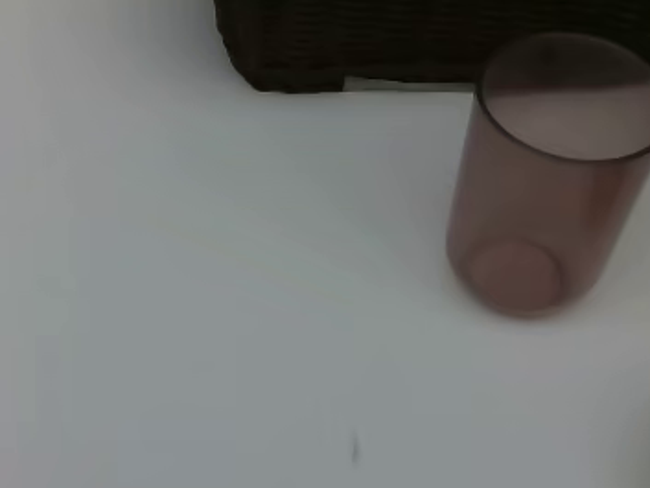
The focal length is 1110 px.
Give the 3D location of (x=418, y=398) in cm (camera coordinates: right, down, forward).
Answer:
(3.5, 5.8, 41.9)

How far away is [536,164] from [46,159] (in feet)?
0.73

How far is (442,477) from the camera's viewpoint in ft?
1.30

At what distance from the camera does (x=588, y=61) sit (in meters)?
0.41

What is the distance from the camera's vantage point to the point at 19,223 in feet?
1.52

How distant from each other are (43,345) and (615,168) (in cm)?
21.7

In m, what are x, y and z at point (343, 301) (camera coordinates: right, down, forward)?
(0.007, 0.023, 0.449)

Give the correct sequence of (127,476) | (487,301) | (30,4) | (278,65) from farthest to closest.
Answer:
(30,4), (278,65), (487,301), (127,476)

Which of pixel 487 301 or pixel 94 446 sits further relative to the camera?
pixel 487 301

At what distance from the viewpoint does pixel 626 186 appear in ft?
1.28

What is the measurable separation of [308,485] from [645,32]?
251 mm

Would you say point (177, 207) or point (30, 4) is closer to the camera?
point (177, 207)

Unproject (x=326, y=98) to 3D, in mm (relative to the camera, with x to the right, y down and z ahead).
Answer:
(1, -68, 532)

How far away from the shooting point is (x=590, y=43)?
404mm

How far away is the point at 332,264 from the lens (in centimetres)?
46.2

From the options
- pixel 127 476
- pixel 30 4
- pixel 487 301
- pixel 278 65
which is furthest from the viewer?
pixel 30 4

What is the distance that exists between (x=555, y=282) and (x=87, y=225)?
0.19 meters

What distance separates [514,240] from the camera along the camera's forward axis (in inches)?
16.25

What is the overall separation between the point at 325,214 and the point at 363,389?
92mm

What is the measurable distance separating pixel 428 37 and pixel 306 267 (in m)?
0.12

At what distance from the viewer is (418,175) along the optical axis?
19.75 inches

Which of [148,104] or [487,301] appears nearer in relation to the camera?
[487,301]

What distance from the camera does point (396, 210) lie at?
1.593ft
